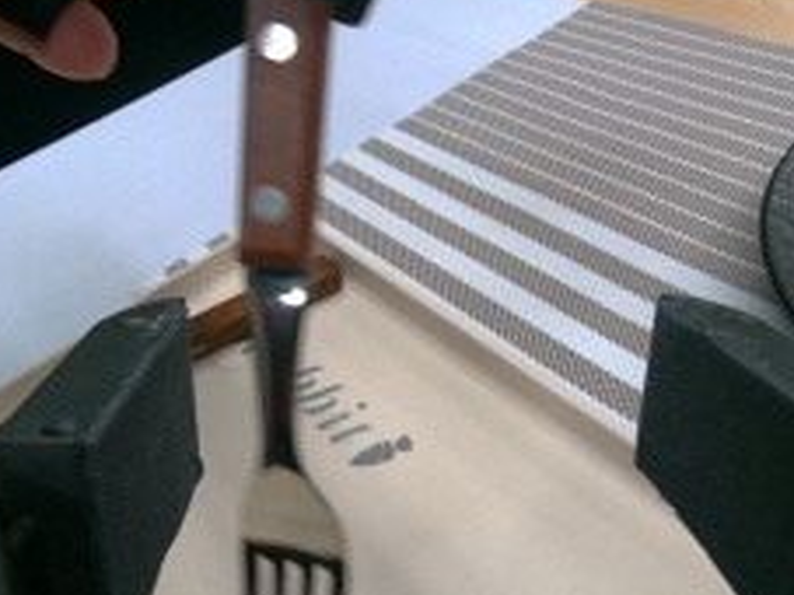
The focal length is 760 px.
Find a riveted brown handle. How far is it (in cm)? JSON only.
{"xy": [288, 15], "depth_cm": 12.2}
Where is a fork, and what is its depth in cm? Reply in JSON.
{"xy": [292, 526], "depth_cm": 15.3}
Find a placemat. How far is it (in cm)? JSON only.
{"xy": [550, 201], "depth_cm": 31.3}
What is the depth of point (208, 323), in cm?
28.6
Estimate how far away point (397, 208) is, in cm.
33.4
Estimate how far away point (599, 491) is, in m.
0.214
